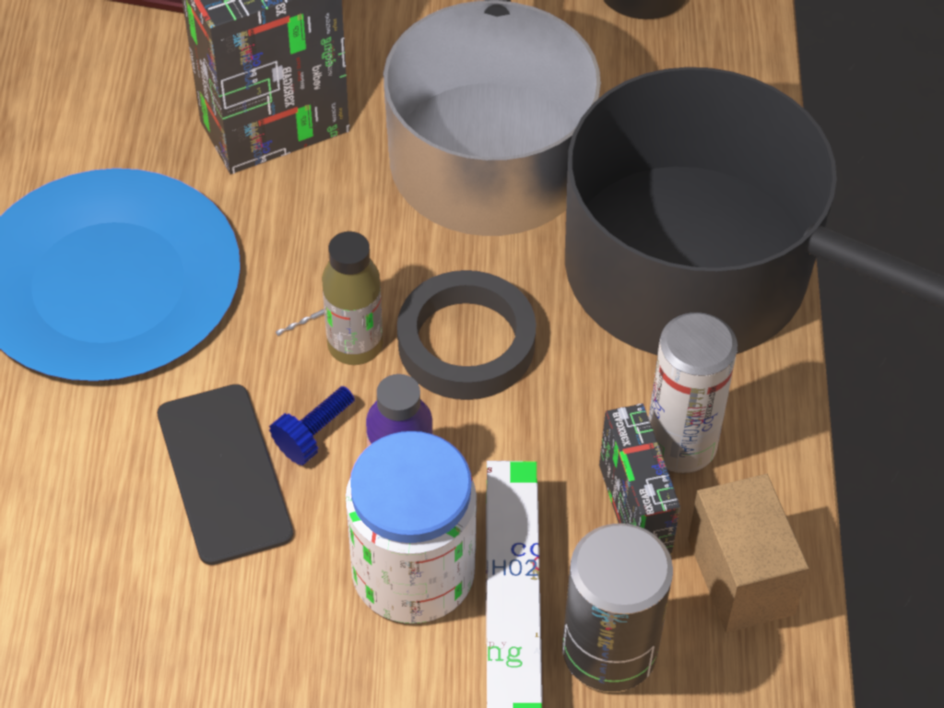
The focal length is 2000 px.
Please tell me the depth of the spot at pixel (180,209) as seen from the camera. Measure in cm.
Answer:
Depth: 159 centimetres.
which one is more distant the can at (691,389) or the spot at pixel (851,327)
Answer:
The spot at pixel (851,327) sits farther back.
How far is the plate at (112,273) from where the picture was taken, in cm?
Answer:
The depth is 156 centimetres.
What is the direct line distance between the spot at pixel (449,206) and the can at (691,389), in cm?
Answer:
That's roughly 30 centimetres.
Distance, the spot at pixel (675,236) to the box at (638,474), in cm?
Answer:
Roughly 28 centimetres.
